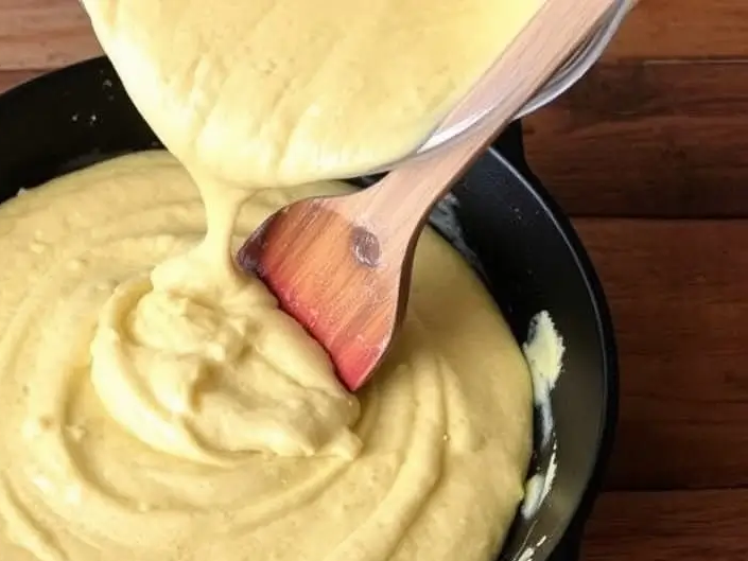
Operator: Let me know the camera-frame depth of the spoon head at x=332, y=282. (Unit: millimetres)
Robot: 589
